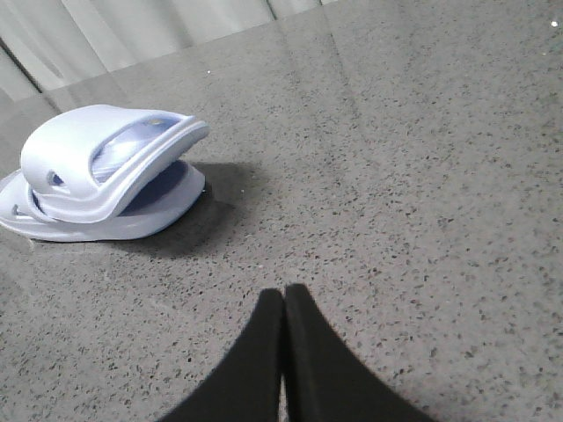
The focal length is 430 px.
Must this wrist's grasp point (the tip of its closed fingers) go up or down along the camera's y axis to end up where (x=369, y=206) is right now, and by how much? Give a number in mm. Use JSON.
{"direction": "up", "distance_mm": 29}

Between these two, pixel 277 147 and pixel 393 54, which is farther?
pixel 393 54

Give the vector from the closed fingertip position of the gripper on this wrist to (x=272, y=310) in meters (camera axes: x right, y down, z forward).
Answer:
(-0.004, -0.007, -0.020)

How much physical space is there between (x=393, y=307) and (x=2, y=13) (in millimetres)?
911

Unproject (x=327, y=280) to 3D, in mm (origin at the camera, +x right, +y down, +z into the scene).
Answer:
(23, 41, 227)

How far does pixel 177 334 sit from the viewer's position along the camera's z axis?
243 mm

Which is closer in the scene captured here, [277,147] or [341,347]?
[341,347]

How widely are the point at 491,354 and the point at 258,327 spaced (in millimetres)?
119

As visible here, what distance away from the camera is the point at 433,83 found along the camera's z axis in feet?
1.074

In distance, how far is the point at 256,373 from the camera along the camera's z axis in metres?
0.074

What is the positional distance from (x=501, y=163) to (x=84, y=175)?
0.783 feet

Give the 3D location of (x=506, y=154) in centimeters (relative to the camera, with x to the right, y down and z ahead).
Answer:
(12.4, -2.7, 24.2)

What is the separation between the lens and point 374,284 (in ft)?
0.700

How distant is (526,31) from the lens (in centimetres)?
32.9

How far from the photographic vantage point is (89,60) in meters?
0.828

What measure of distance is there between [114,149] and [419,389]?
0.222m

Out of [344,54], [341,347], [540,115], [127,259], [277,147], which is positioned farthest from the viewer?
[344,54]

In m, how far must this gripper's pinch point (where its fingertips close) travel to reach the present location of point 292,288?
0.011

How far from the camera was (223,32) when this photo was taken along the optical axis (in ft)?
2.240

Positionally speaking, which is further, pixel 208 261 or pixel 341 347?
pixel 208 261

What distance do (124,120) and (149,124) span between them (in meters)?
0.016

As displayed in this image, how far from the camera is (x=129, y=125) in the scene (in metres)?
0.281

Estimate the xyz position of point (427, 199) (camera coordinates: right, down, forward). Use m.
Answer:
(0.079, -0.002, 0.241)

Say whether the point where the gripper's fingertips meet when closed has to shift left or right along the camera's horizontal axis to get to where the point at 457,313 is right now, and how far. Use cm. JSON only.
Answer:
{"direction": "right", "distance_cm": 7.3}

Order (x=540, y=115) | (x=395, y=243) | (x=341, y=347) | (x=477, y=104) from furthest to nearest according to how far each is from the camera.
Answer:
(x=477, y=104), (x=540, y=115), (x=395, y=243), (x=341, y=347)

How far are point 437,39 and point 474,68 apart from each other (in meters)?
0.072

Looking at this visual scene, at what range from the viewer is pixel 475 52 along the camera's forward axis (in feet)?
1.104
